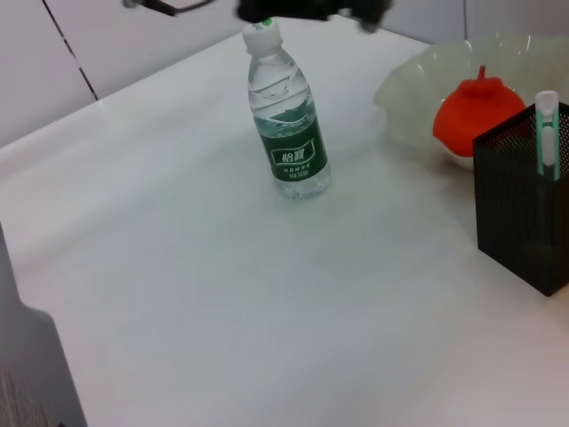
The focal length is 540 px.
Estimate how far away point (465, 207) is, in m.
0.490
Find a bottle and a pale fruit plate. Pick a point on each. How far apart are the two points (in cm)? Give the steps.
Bottle: pixel (281, 101), depth ~ 48.7 cm
Pale fruit plate: pixel (530, 64), depth ~ 57.5 cm
Offset in the image plane ~ 26.8 cm
Depth offset = 57.5 - 48.7 = 8.8 cm
Total distance = sqrt(offset in the image plane**2 + depth offset**2) = sqrt(26.8**2 + 8.8**2) = 28.2 cm
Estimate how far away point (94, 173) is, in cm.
70.4
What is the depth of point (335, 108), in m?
0.680
